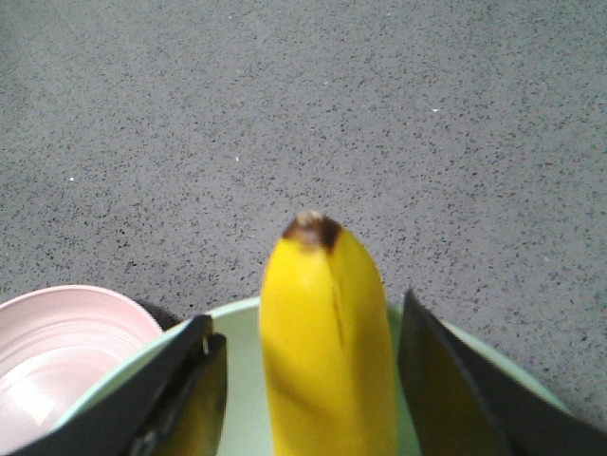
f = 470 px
Operator: Is the gripper's aim off the green bowl at pixel (245, 437) by no more than 40 millimetres?
Robot: No.
Operator: To get the tool pointing straight at the banana at pixel (323, 313), which way do I go and by how much?
Robot: 2 millimetres to the right / 11 millimetres up.
Operator: Along the direction of approach, how far does the green bowl at pixel (245, 437) lie ahead of the tips?
Robot: 57 millimetres.
Operator: how far is the pink plate at pixel (66, 334) off the gripper centerline, left or right?
Robot: 149 millimetres to the left.
Operator: What's the depth to the banana at pixel (323, 313)?
Robot: 110 millimetres.
